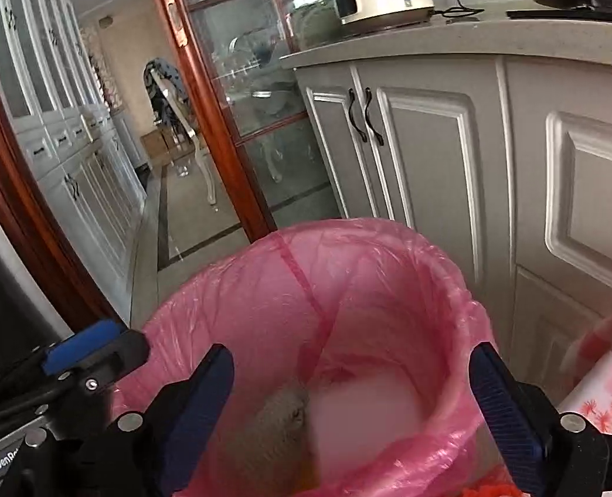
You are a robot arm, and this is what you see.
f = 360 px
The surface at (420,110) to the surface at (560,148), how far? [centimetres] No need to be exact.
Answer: About 27 centimetres, straight-line.
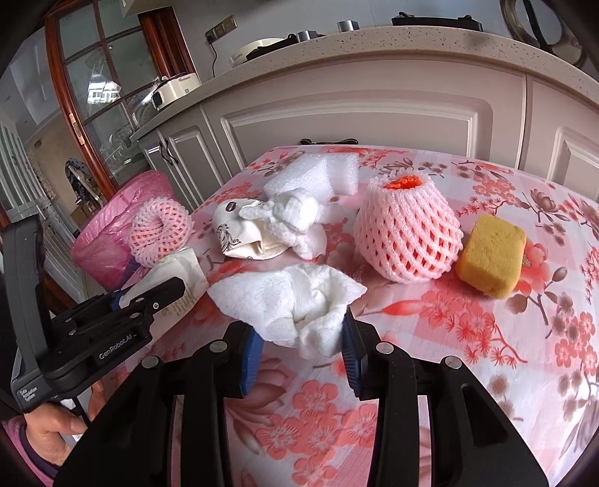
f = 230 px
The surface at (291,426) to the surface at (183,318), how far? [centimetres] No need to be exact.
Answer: About 14 centimetres, straight-line.
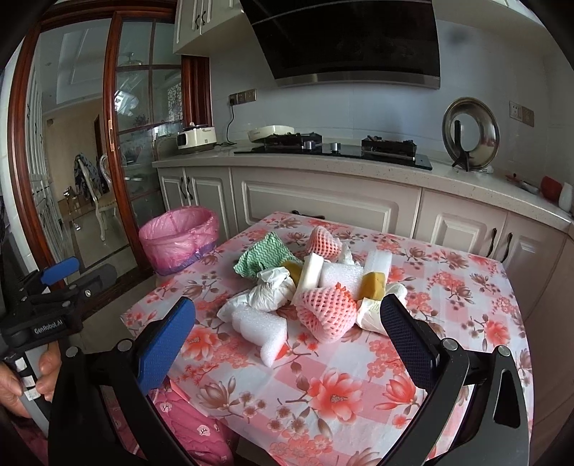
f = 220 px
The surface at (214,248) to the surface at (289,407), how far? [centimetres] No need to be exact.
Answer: About 47 centimetres, straight-line.
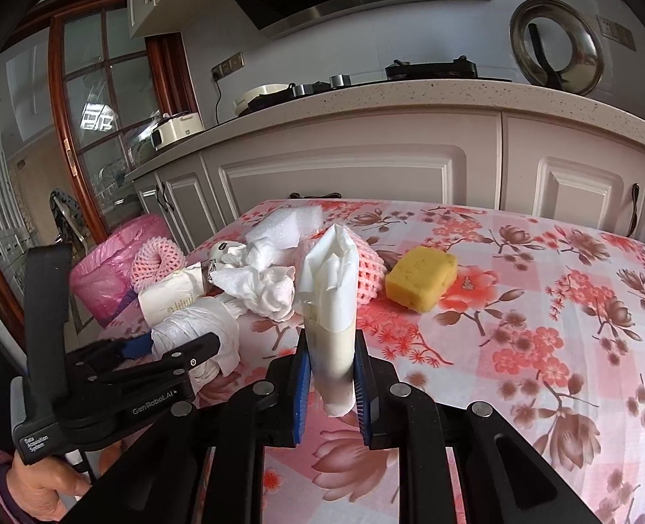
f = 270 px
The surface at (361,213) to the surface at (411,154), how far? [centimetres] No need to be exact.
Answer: About 14 centimetres, straight-line.
